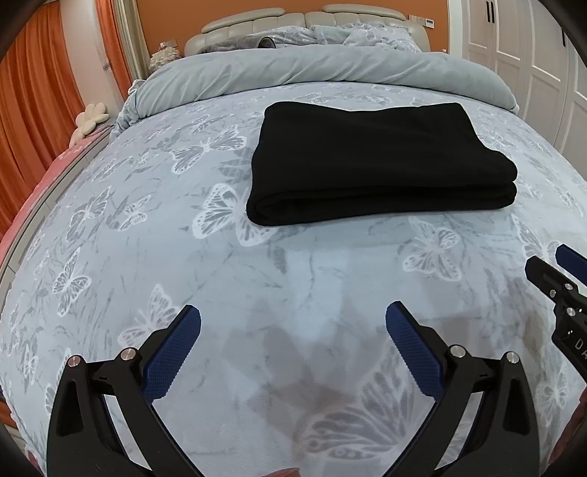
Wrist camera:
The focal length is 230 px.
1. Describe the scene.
A folded black garment lies on a bed with a pale grey-blue butterfly-patterned cover, with a rolled-back duvet and a cream headboard behind it. Black gripper fingers with dark blue pads reach in from the bottom, and another black gripper part shows at the right edge. Orange curtains and a small plush toy are on the left, and white wardrobe doors are on the right.
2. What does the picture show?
Black gripper fingers are in front of a folded black garment on a bed with a butterfly-patterned cover.
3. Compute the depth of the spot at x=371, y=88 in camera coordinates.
55.4 cm.
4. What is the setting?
A bedroom
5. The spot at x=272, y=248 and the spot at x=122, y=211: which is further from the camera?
The spot at x=122, y=211.
